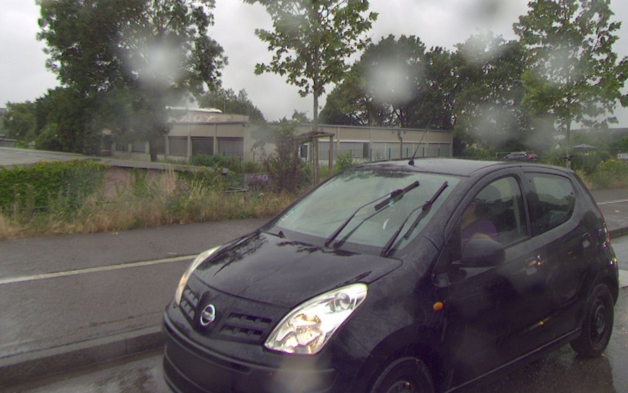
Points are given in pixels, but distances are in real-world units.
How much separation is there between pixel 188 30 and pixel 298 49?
26088 mm

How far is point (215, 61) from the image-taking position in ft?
122

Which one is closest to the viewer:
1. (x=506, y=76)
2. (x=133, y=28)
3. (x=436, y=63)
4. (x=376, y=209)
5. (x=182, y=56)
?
(x=376, y=209)

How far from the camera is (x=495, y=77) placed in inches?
2423

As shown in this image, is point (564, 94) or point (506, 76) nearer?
point (564, 94)

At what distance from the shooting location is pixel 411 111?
73.1 m

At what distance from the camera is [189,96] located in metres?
42.0

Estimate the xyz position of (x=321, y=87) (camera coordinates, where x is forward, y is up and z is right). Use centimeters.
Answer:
(1317, 253, 17)

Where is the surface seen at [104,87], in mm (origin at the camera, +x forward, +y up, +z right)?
(34063, 6590, -13203)

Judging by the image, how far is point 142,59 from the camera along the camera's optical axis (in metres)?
33.2

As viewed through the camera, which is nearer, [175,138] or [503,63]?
[175,138]

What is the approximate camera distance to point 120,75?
105ft

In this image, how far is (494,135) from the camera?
68524 mm

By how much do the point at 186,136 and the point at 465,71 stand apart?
34.1 m

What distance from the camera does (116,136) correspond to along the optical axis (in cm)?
3865

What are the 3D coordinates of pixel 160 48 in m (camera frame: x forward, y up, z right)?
(34.67, 9.13, -9.87)

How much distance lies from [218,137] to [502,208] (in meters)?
47.4

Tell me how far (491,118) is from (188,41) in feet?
117

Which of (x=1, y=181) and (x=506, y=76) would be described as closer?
(x=1, y=181)

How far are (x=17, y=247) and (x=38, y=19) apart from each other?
27057 mm

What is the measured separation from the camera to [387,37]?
76650 millimetres

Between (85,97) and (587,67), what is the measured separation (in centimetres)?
2703

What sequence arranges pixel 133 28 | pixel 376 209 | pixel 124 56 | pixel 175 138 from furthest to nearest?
pixel 175 138, pixel 133 28, pixel 124 56, pixel 376 209
